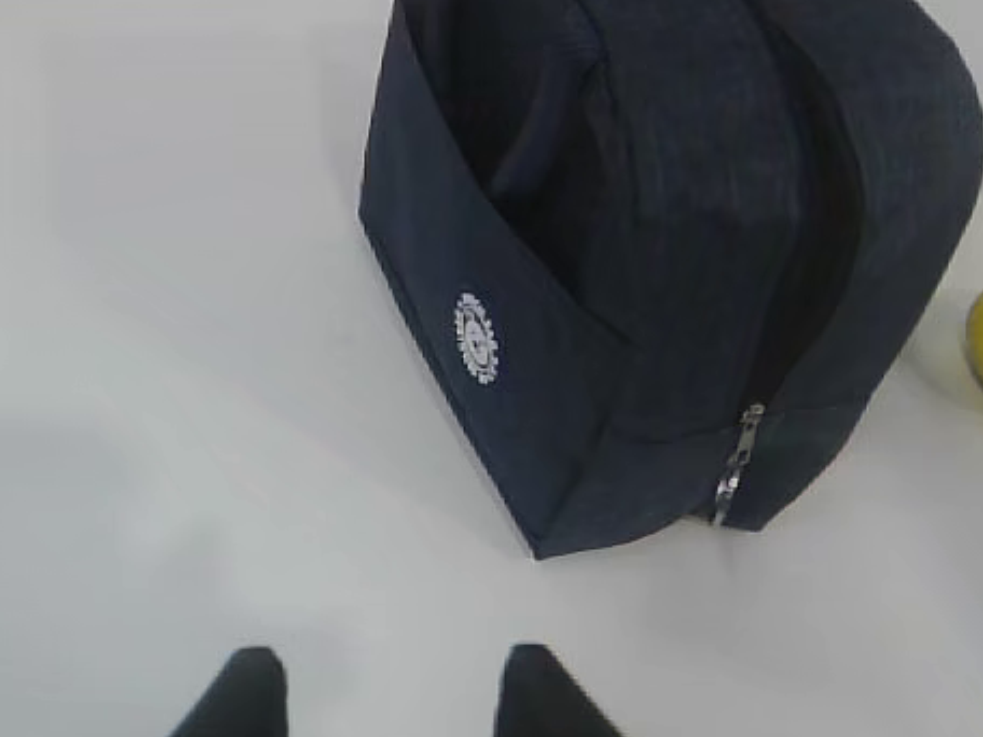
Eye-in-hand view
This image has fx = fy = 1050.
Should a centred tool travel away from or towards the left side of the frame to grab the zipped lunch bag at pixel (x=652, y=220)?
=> away from
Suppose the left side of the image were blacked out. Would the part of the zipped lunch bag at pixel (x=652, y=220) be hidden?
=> no
